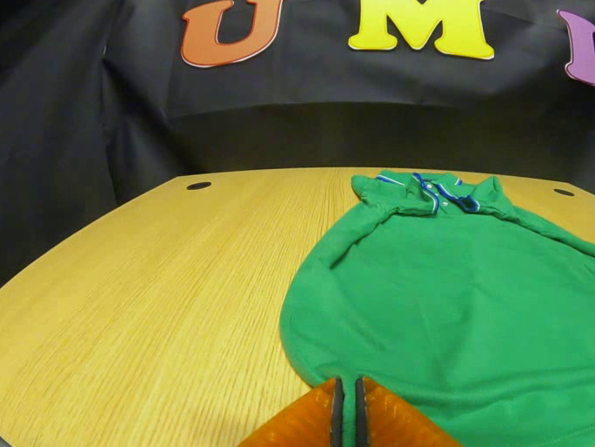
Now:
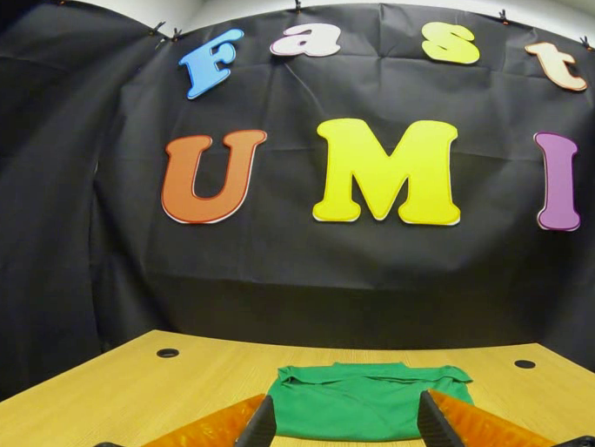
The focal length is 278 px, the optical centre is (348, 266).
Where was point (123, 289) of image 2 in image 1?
[141, 148]
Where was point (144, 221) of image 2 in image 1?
[163, 74]
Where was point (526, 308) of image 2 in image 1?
[558, 151]
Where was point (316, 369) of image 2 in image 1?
[369, 175]
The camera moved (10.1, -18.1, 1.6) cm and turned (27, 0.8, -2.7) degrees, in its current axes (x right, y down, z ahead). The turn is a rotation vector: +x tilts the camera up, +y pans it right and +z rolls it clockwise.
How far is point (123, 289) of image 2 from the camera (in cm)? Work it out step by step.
Same point in image 1: (141, 148)
Lens distortion: too large to triangulate
Depth ≈ 62.2 cm
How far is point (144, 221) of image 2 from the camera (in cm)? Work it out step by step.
Same point in image 1: (163, 74)
Lens distortion: too large to triangulate
Depth ≈ 62.2 cm
